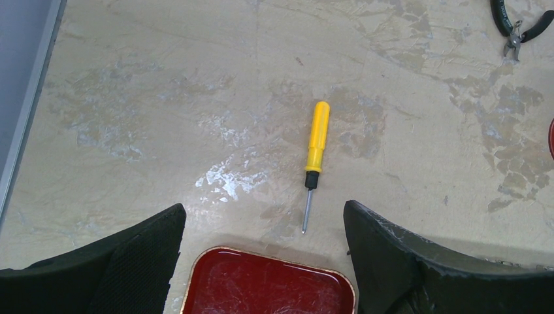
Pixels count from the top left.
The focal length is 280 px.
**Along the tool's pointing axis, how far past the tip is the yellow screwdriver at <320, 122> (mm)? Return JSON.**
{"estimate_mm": 160}

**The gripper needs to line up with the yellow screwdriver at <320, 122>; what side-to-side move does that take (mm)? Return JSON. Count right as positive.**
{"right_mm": 52}

